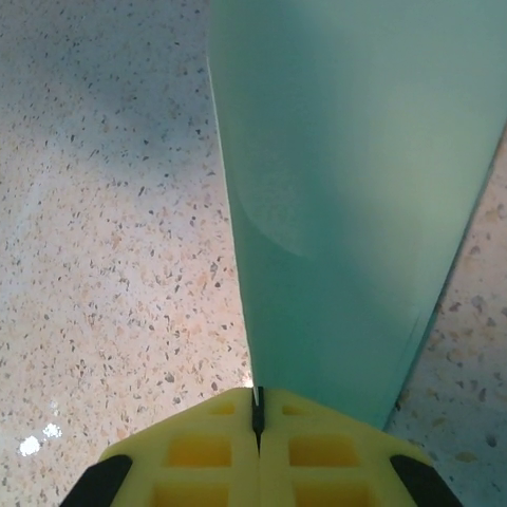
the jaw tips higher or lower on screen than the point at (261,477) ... higher
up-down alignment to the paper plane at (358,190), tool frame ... 3.8cm up
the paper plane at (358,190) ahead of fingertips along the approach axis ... 4.3cm
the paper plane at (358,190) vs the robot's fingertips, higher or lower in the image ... higher
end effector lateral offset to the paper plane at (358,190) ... 2.7cm right
